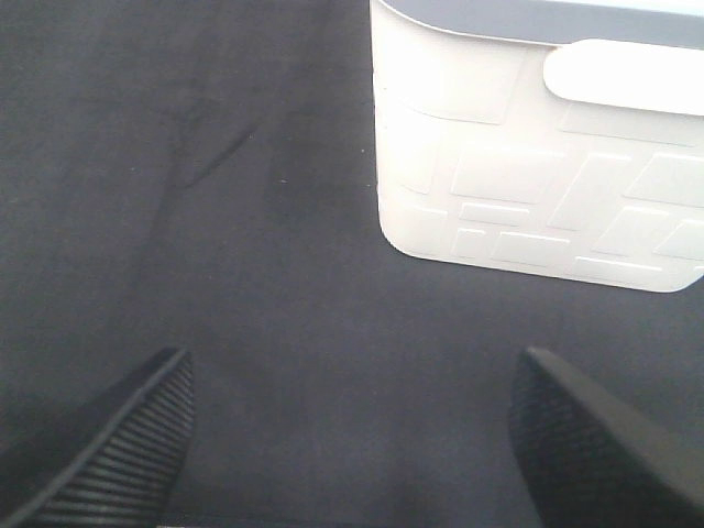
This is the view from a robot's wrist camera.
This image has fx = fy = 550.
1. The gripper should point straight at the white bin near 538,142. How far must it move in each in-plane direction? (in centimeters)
8.7 right and 2.6 up
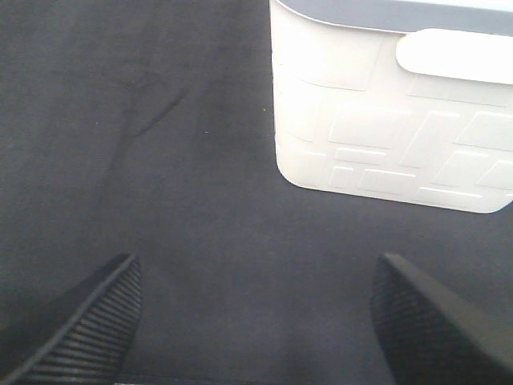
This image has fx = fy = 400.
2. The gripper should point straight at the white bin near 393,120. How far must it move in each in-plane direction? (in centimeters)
9.4 right and 1.3 up
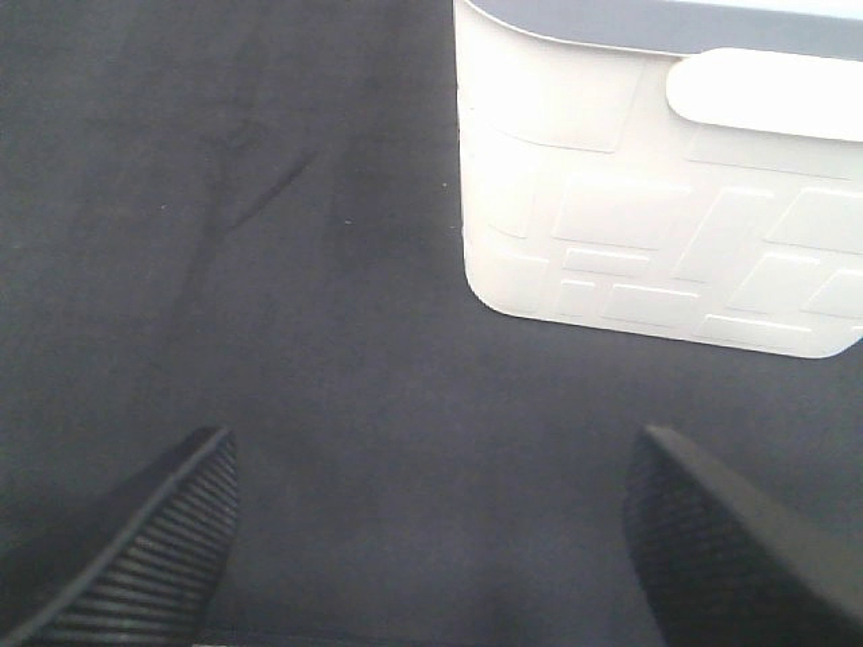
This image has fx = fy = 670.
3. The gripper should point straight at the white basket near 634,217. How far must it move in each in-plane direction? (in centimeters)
8.6 right and 0.6 up
